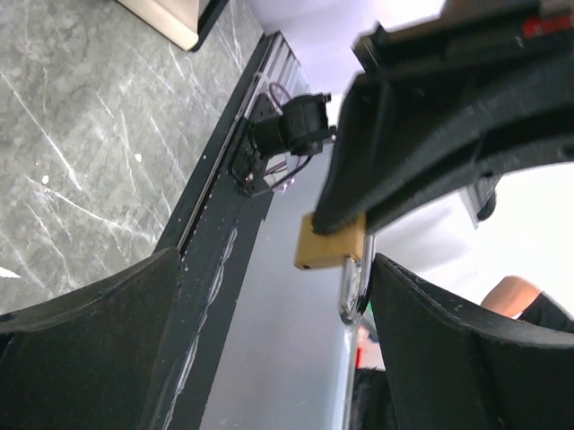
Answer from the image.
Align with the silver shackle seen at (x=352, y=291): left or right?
Right.
